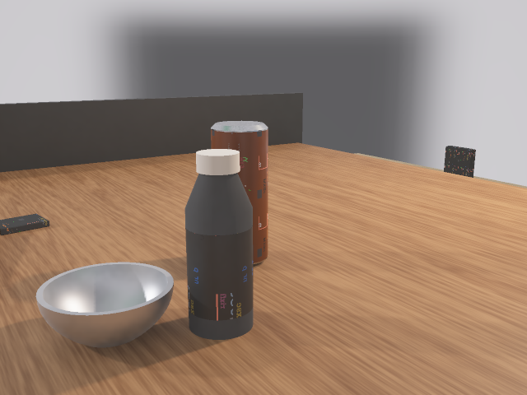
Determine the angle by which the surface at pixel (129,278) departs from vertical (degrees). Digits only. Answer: 20
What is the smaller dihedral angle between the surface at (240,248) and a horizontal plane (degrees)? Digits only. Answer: 90
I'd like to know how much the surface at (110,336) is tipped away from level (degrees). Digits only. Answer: 54
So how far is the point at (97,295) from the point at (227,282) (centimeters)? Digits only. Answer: 11.5
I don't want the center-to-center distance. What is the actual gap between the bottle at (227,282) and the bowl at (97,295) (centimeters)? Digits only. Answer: 1.0
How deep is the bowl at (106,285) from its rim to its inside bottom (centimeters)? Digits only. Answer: 3.2
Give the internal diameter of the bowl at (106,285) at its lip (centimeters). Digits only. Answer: 8.5
